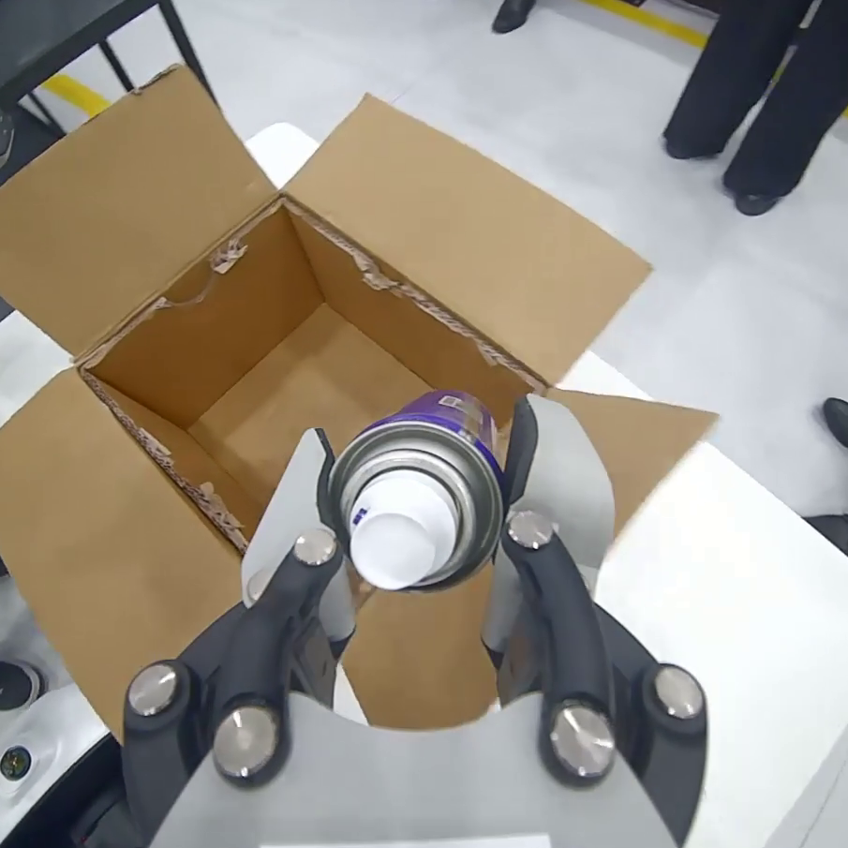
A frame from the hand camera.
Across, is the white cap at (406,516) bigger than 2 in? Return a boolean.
False
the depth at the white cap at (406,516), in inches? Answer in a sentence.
The white cap at (406,516) has a depth from the camera of 3.4 in.
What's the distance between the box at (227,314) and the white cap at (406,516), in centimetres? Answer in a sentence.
Taking depth into account, the box at (227,314) and the white cap at (406,516) are 40.4 cm apart.
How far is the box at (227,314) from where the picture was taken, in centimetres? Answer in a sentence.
The box at (227,314) lies at roughly 42.3 cm from the camera.
